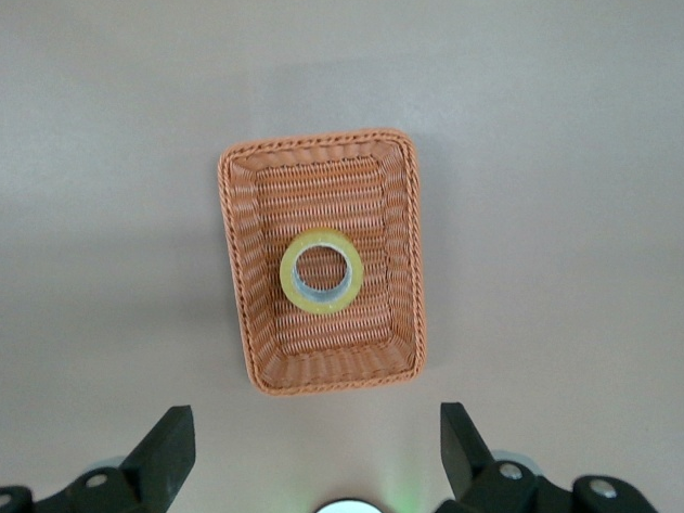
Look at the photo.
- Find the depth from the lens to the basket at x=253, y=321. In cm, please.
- 55.8 centimeters
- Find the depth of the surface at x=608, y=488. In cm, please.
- 9.3 centimeters
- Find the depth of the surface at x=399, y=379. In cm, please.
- 58.3 centimeters
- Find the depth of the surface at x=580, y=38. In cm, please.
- 54.5 centimeters
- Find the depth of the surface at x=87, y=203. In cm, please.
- 57.3 centimeters
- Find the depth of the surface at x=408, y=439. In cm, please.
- 65.5 centimeters
